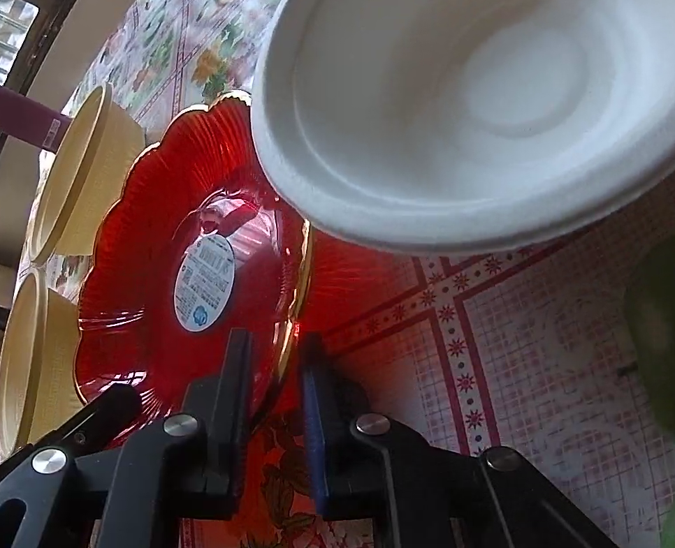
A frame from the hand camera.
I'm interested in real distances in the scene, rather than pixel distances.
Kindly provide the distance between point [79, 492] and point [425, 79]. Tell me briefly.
From point [79, 492] to point [425, 79] it is 14.6 centimeters.
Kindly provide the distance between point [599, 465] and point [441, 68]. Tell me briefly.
From point [599, 465] to point [441, 68] it is 12.2 centimeters.
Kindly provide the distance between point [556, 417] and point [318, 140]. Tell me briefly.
From point [556, 417] to point [318, 140] it is 8.8 centimeters.
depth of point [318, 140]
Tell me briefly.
Point [318, 140] appears at a camera distance of 10.5 centimeters.
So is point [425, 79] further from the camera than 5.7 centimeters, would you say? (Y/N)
Y.
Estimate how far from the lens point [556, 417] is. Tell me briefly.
The distance from the camera to point [556, 417] is 8.3 centimeters.
